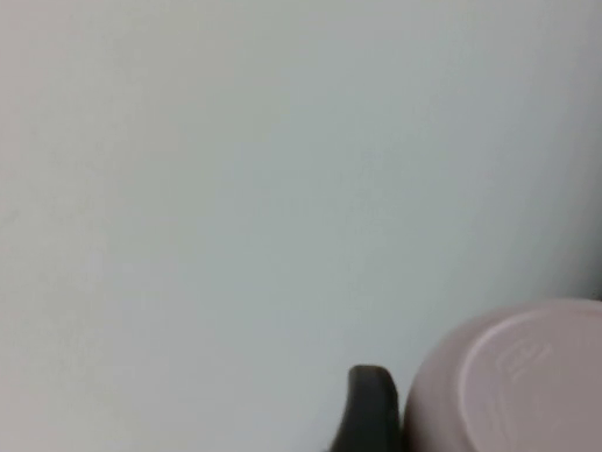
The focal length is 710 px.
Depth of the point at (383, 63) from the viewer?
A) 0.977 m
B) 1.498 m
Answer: A) 0.977 m
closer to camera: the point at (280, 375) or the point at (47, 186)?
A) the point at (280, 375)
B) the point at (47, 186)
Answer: B) the point at (47, 186)
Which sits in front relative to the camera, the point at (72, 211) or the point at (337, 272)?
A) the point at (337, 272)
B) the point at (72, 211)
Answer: B) the point at (72, 211)
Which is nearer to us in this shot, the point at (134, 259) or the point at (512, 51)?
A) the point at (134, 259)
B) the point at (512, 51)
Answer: A) the point at (134, 259)
